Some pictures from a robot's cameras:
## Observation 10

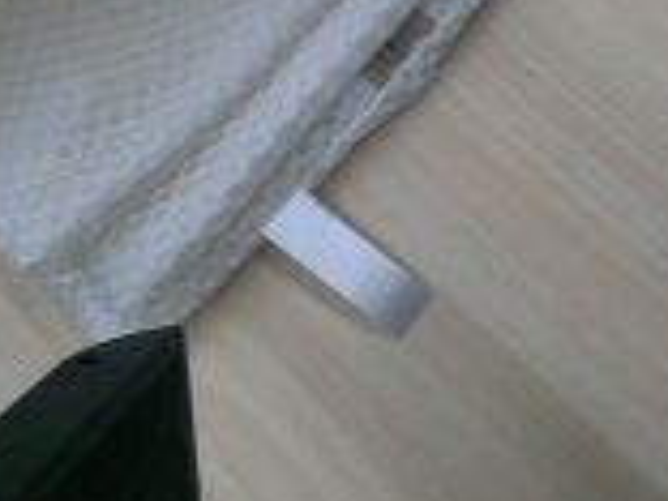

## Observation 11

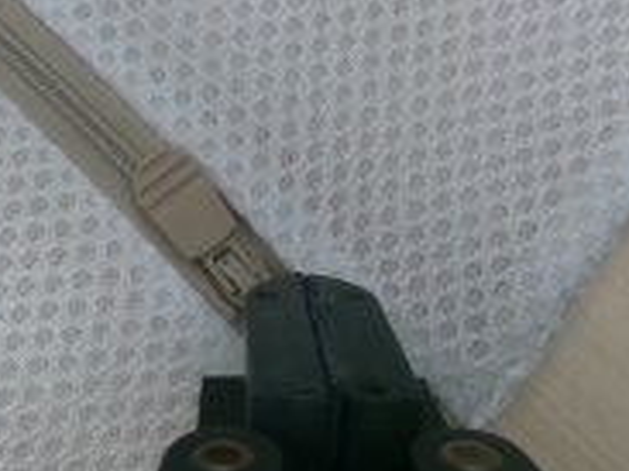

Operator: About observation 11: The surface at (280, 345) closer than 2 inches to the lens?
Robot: No.
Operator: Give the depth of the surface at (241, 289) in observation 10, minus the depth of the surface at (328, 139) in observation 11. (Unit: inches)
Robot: 2.1 inches.
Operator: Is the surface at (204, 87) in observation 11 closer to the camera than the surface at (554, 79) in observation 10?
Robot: Yes.
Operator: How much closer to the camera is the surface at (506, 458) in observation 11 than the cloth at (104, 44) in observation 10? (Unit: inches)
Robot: 5.1 inches.
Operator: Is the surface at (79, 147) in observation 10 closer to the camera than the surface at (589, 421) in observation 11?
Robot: No.
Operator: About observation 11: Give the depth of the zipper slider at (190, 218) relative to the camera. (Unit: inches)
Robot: ~4.7 inches.
